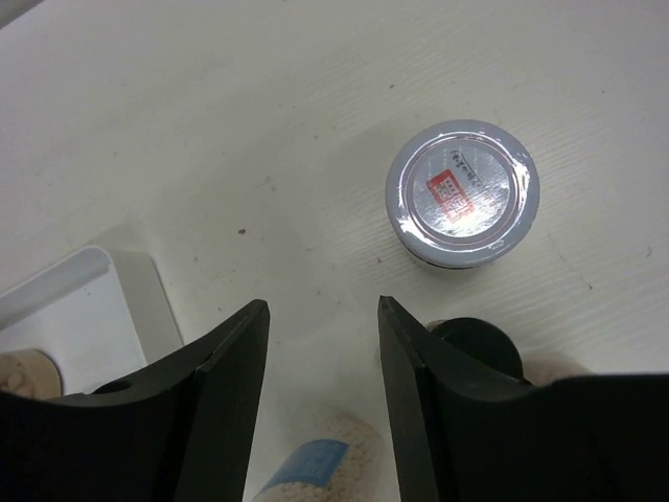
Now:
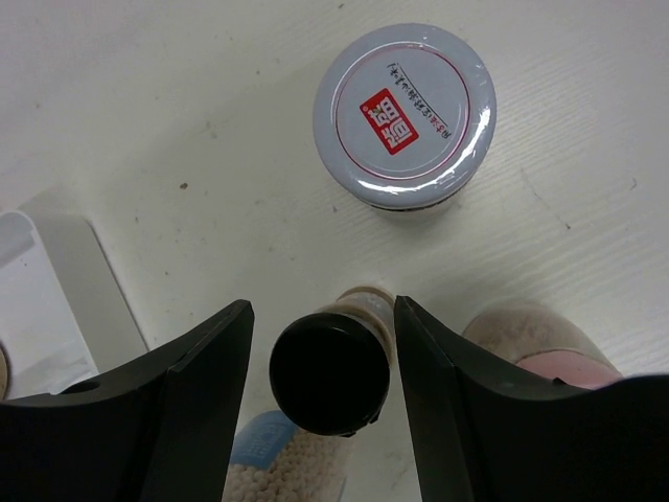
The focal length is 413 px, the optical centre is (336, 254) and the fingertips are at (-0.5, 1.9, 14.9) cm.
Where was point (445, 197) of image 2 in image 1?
[492, 259]
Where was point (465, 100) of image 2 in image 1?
[514, 183]
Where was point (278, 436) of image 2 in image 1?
[329, 460]
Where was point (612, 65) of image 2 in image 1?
[627, 149]
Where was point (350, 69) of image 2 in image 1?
[419, 152]
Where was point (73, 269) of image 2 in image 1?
[140, 299]
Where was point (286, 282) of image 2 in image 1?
[332, 323]
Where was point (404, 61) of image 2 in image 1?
[464, 148]
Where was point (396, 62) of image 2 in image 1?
[458, 149]
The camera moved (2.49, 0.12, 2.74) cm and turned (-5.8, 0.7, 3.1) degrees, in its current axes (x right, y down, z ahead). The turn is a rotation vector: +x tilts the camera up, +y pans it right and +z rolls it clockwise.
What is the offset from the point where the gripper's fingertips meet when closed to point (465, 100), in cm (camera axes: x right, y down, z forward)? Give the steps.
Same point in image 1: (514, 183)
Lens distortion: small
Without the rotation = (514, 183) rotated by (5.8, -0.7, -3.1) degrees = (507, 130)
Shift in x = 507 - 465 = 42 px
Pixels from centre = 507 - 336 = 171 px
Depth = (focal length * move right - pixels from centre * move ahead) / shift = (413 * 2.49 - 171 * 2.74) / 42 = (1028.37 - 468.54) / 42 = 559.83 / 42 = 13.3 cm
Right of the camera = (x - centre x) * depth / focal length = (465 - 336) * 13.3 / 413 = 4.2 cm
Down from the camera = (y - centre y) * depth / focal length = (100 - 254) * 13.3 / 413 = -5.0 cm
From the fingertips = (right, down, depth) - fingertips = (4.2, -5.0, 13.3) - (-0.5, 1.9, 14.9) = (4.7, -6.9, -1.6) cm
Between the fingers? no
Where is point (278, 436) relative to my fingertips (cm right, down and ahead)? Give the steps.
Same point in image 1: (329, 460)
Lens distortion: small
Without the rotation = (329, 460) rotated by (5.8, -0.7, -3.1) degrees = (334, 410)
Shift in x = 334 - 278 = 56 px
Pixels from centre = 334 - 336 = -2 px
Depth = (focal length * move right - pixels from centre * move ahead) / shift = (413 * 2.49 - (-2) * 2.74) / 56 = (1028.37 - (-5.48)) / 56 = 1033.85 / 56 = 18.5 cm
Right of the camera = (x - centre x) * depth / focal length = (278 - 336) * 18.5 / 413 = -2.6 cm
Down from the camera = (y - centre y) * depth / focal length = (436 - 254) * 18.5 / 413 = 8.2 cm
From the fingertips = (right, down, depth) - fingertips = (-2.6, 8.2, 18.5) - (-0.5, 1.9, 14.9) = (-2.1, 6.3, 3.6) cm
Between the fingers? no
